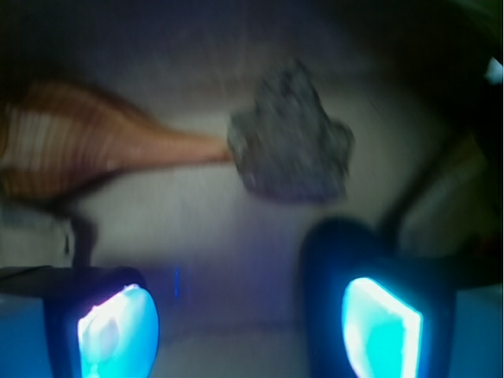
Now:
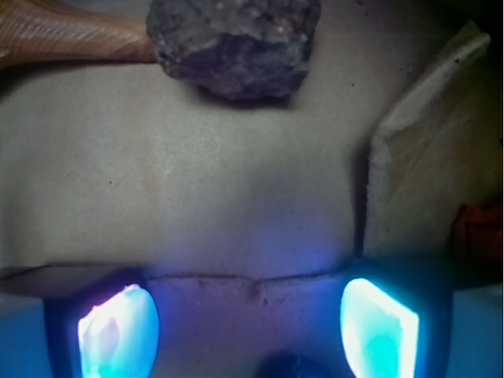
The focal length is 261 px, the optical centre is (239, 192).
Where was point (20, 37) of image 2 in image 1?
[128, 150]
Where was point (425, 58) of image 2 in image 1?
[430, 151]
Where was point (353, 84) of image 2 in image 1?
[375, 177]
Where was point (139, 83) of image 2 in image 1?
[216, 181]
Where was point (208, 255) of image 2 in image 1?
[269, 309]
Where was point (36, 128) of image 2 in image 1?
[136, 215]
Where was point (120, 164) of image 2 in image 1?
[202, 242]
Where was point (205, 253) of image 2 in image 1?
[267, 307]
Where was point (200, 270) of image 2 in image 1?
[263, 320]
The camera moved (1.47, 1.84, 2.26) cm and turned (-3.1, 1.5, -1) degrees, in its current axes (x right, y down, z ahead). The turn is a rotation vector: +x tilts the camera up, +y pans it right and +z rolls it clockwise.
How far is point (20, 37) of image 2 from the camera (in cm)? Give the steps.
Match in image 1: (128, 150)
Lens distortion: too large to triangulate
Estimated depth ≈ 5.1 cm
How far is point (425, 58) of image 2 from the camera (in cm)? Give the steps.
Match in image 1: (430, 151)
Lens distortion: too large to triangulate
Estimated depth ≈ 6.5 cm
